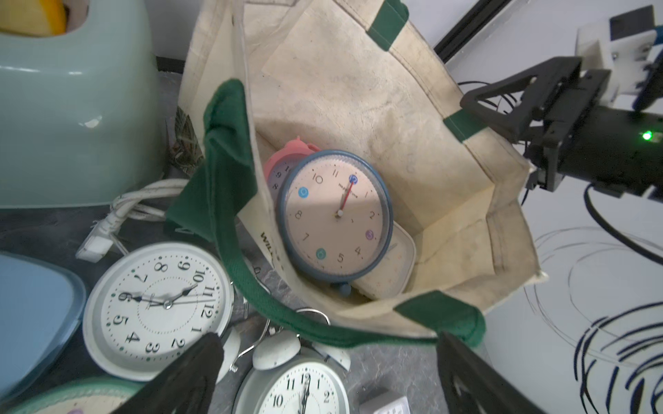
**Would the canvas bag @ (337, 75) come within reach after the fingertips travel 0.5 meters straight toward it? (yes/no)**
yes

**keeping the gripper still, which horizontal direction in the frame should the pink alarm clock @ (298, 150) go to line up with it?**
right

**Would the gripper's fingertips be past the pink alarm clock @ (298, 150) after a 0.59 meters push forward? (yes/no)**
yes

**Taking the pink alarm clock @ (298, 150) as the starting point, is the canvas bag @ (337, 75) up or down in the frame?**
up

